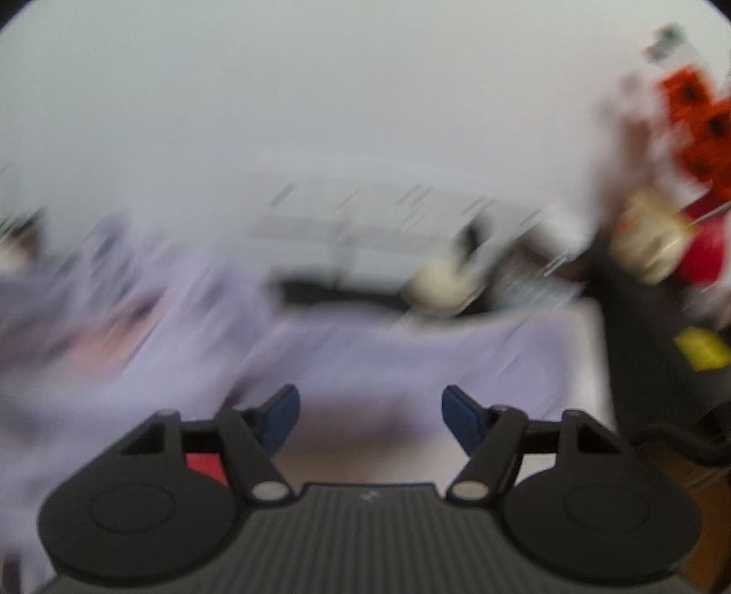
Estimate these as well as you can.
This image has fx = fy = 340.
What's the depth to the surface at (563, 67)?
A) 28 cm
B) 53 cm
A) 28 cm

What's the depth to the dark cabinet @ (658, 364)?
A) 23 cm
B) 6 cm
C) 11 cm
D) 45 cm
A) 23 cm

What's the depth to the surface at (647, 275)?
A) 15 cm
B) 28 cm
B) 28 cm

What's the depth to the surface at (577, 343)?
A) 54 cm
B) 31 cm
B) 31 cm

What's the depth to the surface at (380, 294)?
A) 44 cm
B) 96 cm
A) 44 cm

